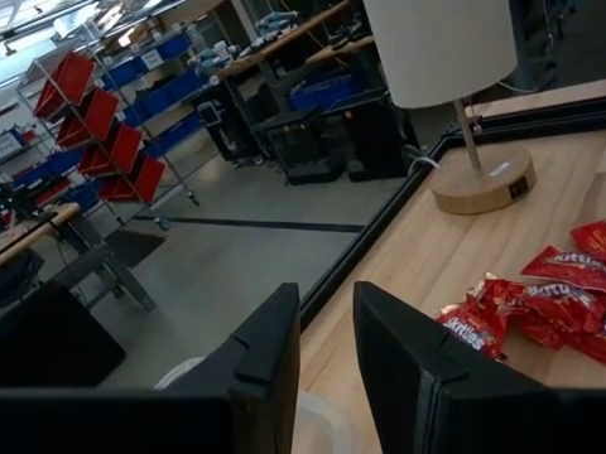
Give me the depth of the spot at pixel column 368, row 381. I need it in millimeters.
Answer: about 91 mm
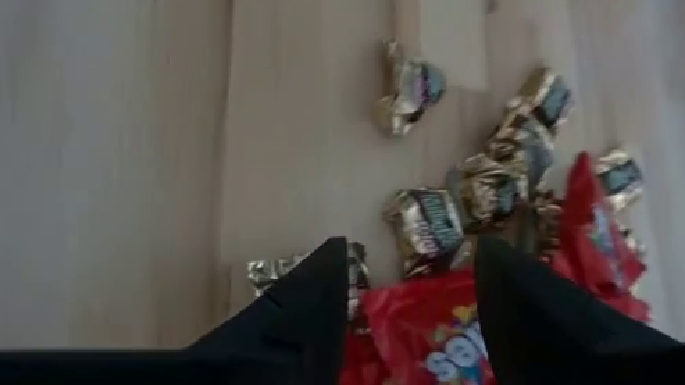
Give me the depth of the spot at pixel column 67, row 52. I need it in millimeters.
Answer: about 167 mm
